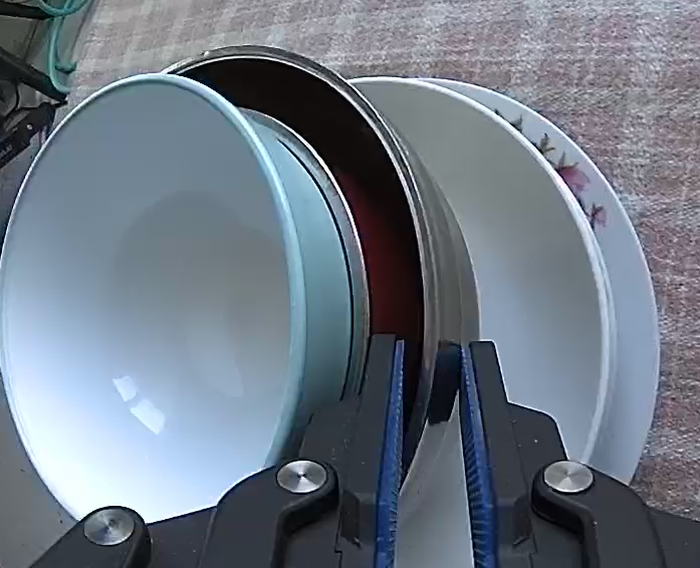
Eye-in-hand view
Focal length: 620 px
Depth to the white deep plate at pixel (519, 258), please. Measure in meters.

Close to 0.165 m.

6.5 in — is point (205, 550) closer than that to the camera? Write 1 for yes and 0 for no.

1

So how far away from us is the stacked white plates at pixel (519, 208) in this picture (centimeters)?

About 16.5 cm.

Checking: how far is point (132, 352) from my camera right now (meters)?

The camera is 0.166 m from point (132, 352).

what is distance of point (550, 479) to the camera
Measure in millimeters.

About 80 mm.

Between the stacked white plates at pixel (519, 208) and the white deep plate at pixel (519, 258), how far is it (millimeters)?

About 14 mm, straight-line.

